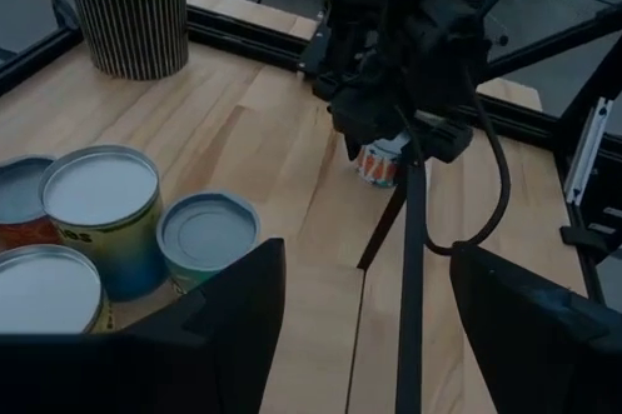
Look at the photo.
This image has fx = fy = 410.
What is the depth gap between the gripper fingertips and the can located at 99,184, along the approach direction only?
147 millimetres along the approach axis.
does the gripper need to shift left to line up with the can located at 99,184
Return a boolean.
true
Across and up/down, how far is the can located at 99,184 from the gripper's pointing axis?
It's 165 millimetres left and 28 millimetres down in the gripper's frame.
